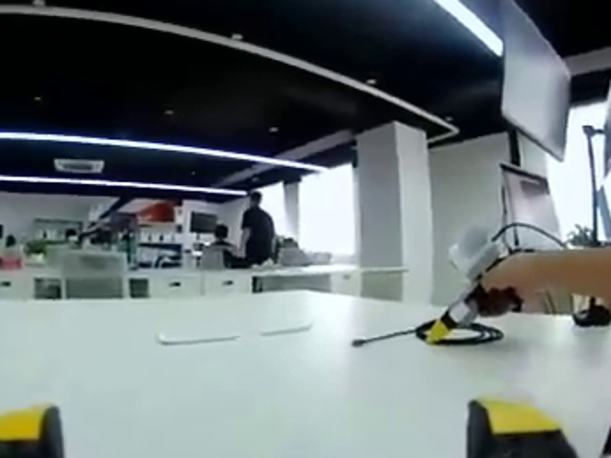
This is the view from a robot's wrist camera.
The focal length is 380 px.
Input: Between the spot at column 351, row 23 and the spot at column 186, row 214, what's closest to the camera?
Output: The spot at column 351, row 23.
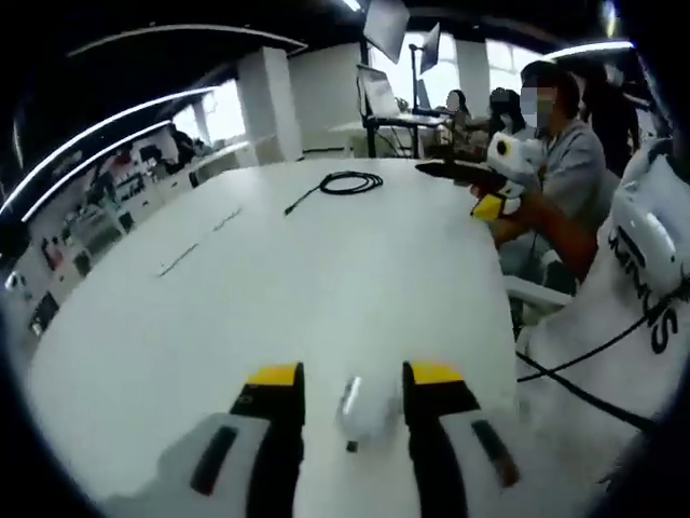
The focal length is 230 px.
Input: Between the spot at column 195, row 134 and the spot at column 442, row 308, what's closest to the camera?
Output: The spot at column 442, row 308.
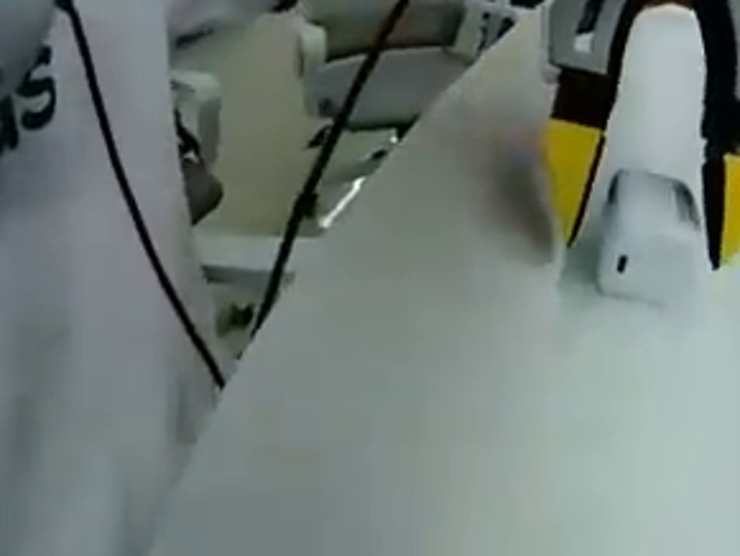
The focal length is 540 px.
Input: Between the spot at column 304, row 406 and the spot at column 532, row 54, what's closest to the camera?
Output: The spot at column 304, row 406.
